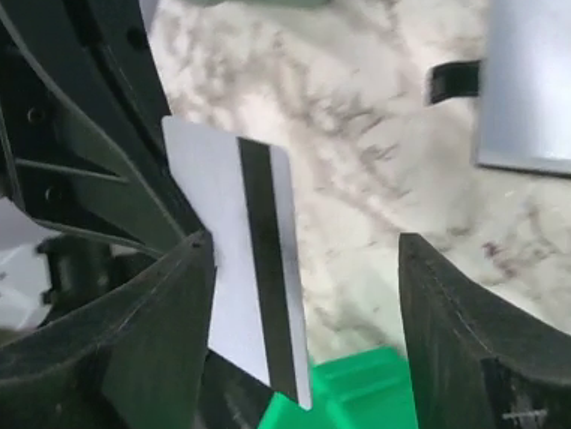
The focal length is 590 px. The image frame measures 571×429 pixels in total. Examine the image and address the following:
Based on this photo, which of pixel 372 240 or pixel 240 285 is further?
pixel 372 240

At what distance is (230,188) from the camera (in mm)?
169

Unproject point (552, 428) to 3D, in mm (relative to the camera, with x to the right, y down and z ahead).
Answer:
(22, 18, 48)

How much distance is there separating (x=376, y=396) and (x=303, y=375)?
0.196 m

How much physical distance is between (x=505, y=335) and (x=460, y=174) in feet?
0.927

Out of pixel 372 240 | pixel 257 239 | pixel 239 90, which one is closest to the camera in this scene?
pixel 257 239

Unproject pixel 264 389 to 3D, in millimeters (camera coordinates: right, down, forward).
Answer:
(-17, 153, 533)

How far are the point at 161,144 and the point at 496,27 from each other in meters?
0.212

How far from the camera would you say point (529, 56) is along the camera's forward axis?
29.7cm

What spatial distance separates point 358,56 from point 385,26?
0.032 meters

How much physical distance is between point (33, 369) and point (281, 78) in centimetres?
44.4

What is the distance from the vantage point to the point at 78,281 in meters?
0.563

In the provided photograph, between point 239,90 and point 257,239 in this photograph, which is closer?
point 257,239

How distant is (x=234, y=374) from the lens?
0.570m

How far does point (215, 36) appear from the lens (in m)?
0.583

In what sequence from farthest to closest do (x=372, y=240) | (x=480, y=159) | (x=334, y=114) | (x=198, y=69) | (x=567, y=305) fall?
(x=198, y=69) > (x=334, y=114) > (x=372, y=240) > (x=480, y=159) > (x=567, y=305)

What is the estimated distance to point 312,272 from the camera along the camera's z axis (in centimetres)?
47.2

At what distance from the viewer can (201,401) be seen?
62.0cm

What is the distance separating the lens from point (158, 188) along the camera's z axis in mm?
186

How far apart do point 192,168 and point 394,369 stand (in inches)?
10.10

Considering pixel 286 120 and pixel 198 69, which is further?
pixel 198 69

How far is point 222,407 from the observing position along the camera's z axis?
1.925ft

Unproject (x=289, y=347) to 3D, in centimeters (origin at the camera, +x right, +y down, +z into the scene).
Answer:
(0.2, 3.8, 17.6)
